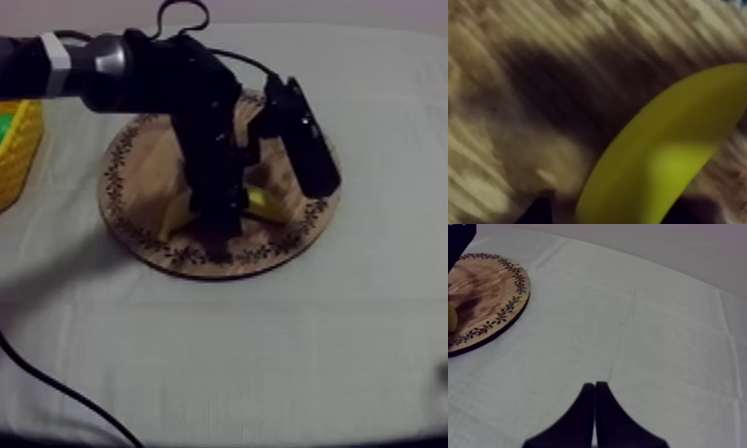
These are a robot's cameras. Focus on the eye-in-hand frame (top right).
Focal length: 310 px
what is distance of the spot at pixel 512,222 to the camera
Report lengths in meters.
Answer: 0.153
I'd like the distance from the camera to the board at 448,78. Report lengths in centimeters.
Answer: 13.9
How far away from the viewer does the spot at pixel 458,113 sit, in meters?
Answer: 0.143
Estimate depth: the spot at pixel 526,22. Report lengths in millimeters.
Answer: 125
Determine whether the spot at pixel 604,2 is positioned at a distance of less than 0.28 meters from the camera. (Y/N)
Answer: Y
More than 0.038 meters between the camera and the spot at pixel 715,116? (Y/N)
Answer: Y
